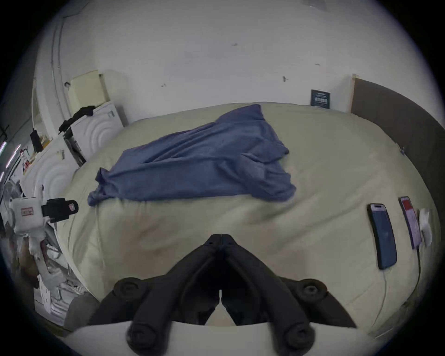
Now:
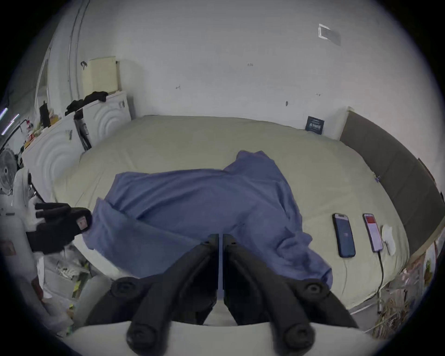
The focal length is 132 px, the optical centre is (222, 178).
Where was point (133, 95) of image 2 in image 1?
[121, 104]
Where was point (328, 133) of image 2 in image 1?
[337, 106]
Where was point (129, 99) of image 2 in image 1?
[118, 108]
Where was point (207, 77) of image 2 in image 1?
[191, 68]
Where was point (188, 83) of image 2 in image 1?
[173, 78]
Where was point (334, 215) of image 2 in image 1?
[369, 206]
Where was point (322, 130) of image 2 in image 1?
[329, 103]
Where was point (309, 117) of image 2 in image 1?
[313, 91]
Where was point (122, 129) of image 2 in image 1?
[113, 138]
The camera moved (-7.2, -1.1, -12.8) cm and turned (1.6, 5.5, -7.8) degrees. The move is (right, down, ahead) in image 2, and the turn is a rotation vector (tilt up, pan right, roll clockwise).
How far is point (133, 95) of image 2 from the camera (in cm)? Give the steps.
Match in image 1: (121, 104)
Lens distortion: too large to triangulate
Depth by eye ≈ 107.1 cm
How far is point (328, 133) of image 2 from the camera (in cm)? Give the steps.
Match in image 1: (337, 106)
Lens distortion: too large to triangulate
Depth by eye ≈ 92.8 cm
